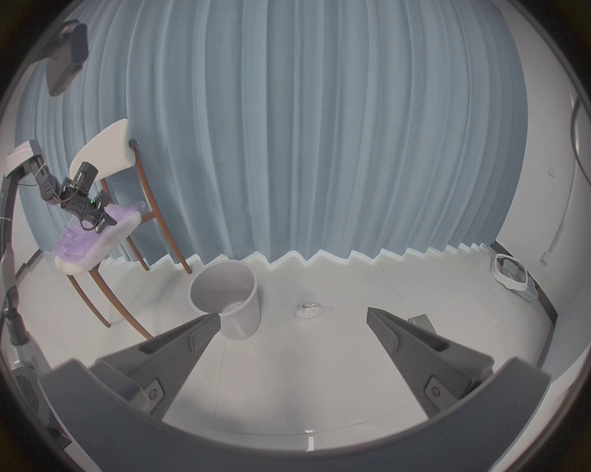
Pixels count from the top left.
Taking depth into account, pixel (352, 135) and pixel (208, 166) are 0.58 metres apart.
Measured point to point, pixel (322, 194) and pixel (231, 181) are 0.40 metres apart.
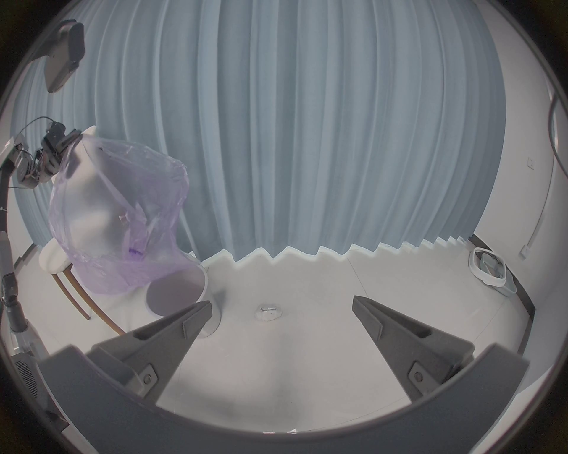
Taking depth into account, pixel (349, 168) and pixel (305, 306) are 0.58 metres apart.
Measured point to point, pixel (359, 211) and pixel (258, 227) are 0.49 metres apart.
